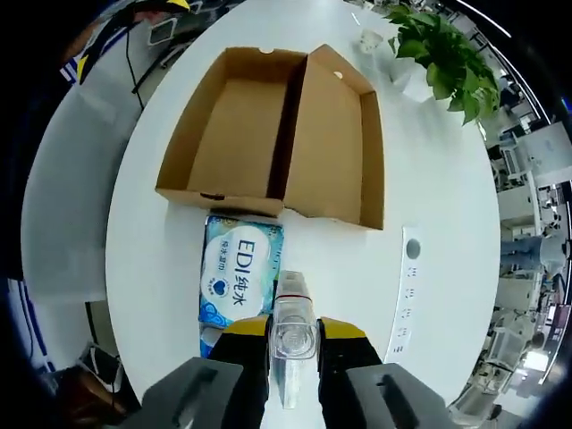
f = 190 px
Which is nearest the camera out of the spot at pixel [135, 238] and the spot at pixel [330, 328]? spot at pixel [330, 328]
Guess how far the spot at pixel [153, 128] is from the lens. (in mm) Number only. 252
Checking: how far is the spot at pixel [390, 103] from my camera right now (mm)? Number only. 349
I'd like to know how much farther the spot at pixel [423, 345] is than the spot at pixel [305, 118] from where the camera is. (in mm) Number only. 100
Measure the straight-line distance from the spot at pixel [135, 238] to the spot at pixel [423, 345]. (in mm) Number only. 636
